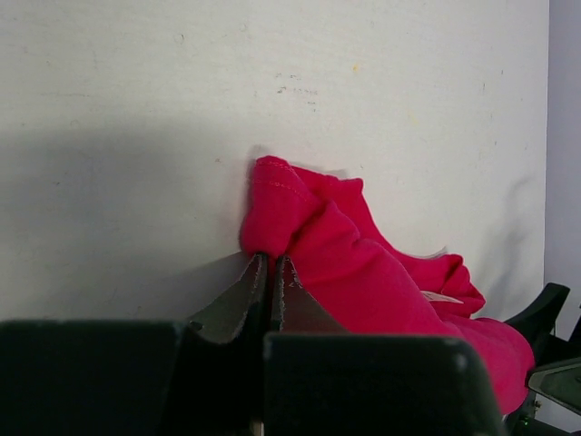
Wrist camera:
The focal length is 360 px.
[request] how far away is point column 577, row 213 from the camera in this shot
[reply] The depth of point column 577, row 213 is 24.0 in.
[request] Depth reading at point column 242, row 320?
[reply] From the lens, point column 242, row 320 is about 3.1 in away.
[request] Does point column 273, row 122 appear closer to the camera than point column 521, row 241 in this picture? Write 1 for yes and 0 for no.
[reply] 1
